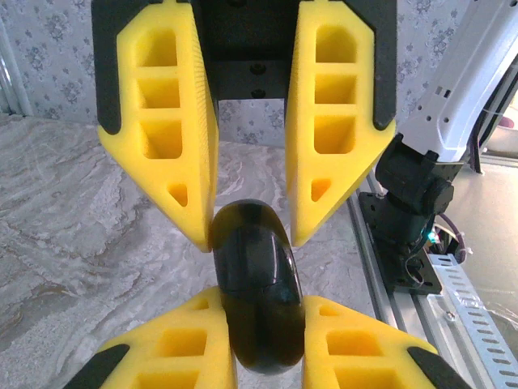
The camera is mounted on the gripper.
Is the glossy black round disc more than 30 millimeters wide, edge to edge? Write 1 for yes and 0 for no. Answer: 0
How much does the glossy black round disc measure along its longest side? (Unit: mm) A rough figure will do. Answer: Approx. 45 millimeters.
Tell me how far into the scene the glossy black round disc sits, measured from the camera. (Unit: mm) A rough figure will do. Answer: Approx. 74 millimeters.
